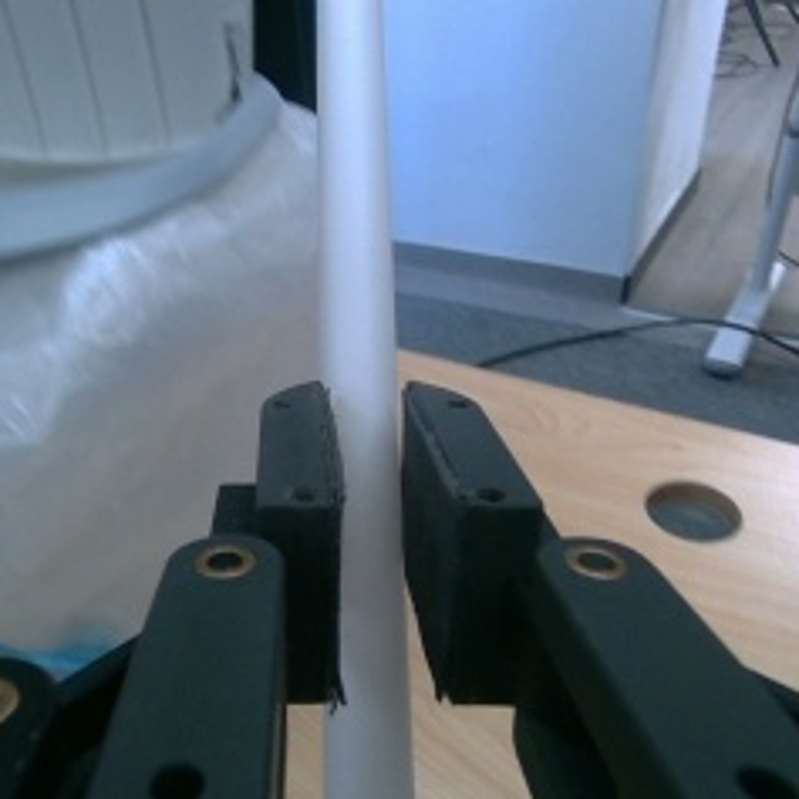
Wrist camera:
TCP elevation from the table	24 cm
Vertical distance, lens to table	31 cm
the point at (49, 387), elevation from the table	21 cm
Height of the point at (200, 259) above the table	22 cm
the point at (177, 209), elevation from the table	24 cm
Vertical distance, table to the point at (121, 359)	21 cm
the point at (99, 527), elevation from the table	15 cm
